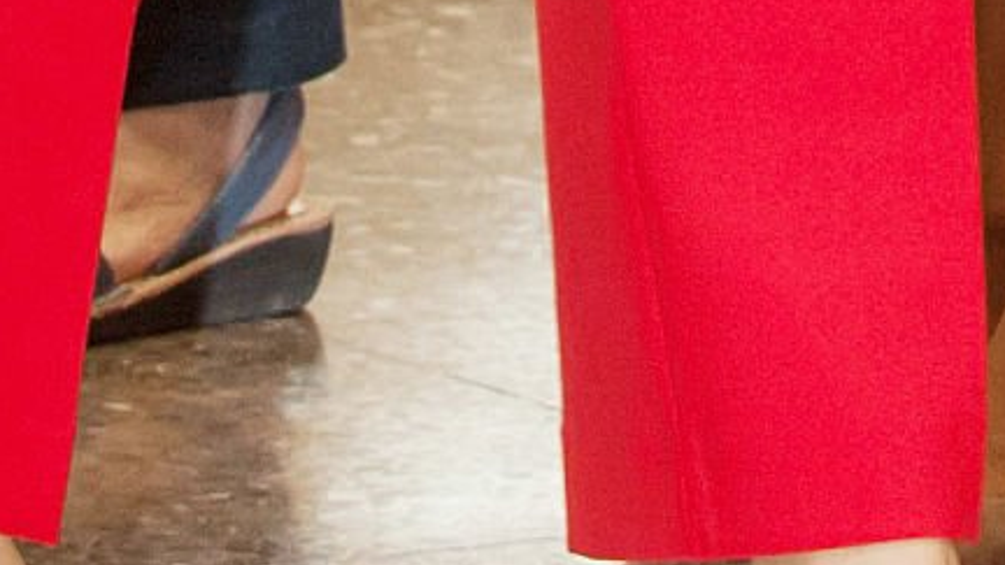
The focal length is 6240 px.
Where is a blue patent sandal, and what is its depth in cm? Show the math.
Location: (226, 252)
Edges: (91, 342), (301, 140)
Size in pixels = √((301 − 91)² + (342 − 140)²) = 291 px
Physical size ≈ 13.6 cm
Distance = focal length × physical size ÷ size in pixels = 6240 × 13.6 ÷ 291 = 291.6 cm
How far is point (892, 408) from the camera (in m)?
1.94
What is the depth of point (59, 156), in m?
2.09
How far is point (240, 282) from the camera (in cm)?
290.4
